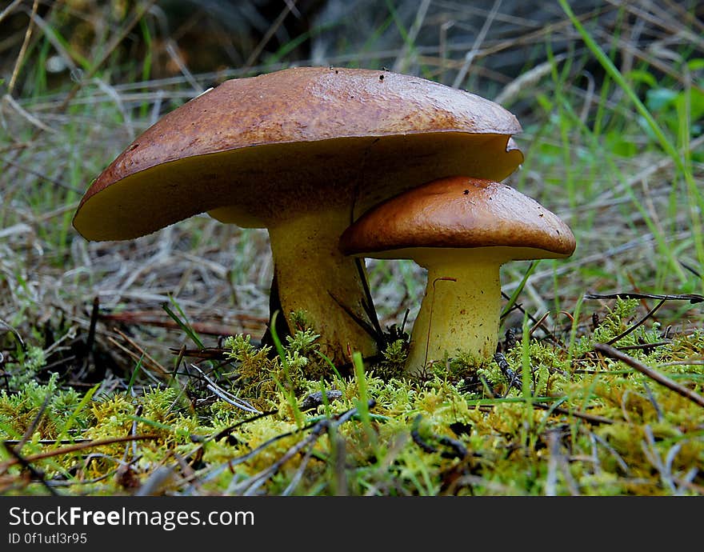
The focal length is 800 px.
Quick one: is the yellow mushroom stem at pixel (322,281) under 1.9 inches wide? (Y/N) Y
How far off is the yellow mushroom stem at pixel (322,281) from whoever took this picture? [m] 0.197 meters
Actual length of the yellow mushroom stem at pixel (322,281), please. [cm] 3.8 centimeters
